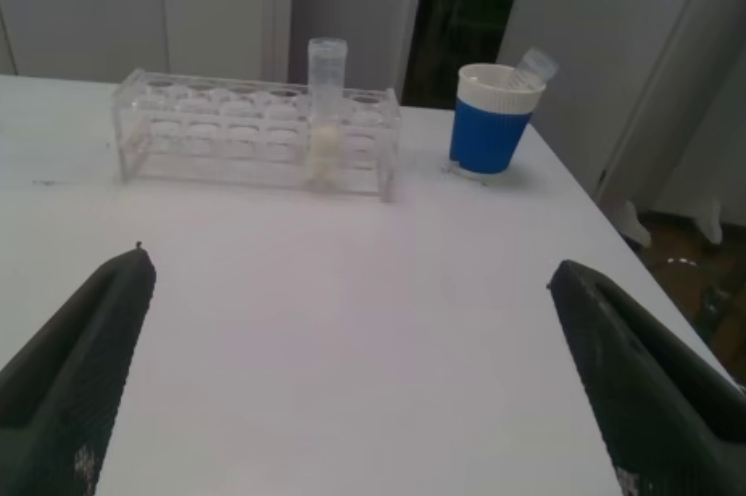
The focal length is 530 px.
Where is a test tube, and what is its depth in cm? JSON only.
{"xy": [329, 49], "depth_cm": 40.5}
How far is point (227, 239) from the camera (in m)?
0.400
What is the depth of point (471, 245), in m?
0.415
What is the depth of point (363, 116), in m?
0.450
